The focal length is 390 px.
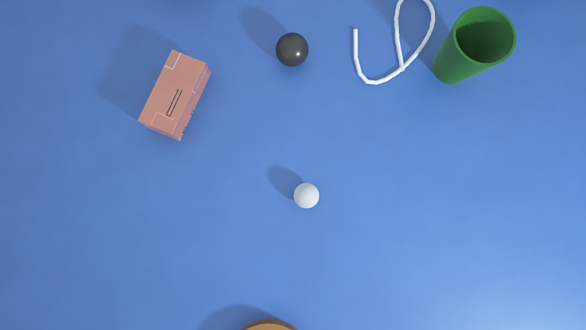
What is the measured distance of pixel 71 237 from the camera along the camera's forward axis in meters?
0.48

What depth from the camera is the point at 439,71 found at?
0.50 meters

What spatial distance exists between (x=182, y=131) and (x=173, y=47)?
0.386 feet

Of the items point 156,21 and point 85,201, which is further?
point 156,21

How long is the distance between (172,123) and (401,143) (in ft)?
0.94

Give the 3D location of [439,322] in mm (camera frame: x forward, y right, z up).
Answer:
(474, 177, -191)

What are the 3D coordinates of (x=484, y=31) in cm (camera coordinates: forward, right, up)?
(47.0, 23.1, 16.1)

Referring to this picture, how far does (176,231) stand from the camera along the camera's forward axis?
480 millimetres

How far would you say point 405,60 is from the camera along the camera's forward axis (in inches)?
20.53

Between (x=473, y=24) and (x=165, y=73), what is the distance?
37.5 cm

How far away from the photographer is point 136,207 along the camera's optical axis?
48.3 cm

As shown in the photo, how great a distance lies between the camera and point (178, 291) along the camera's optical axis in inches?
18.51

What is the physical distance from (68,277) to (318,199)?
31.6cm

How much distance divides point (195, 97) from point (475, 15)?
1.140 ft

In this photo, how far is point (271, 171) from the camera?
1.623ft

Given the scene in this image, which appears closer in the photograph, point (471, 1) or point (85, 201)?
point (85, 201)

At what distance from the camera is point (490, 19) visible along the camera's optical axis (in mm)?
452

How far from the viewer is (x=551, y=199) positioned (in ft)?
1.64

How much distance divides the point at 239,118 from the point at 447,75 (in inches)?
10.64

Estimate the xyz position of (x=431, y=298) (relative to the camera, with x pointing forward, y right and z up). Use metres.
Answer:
(0.478, 0.170, -0.164)
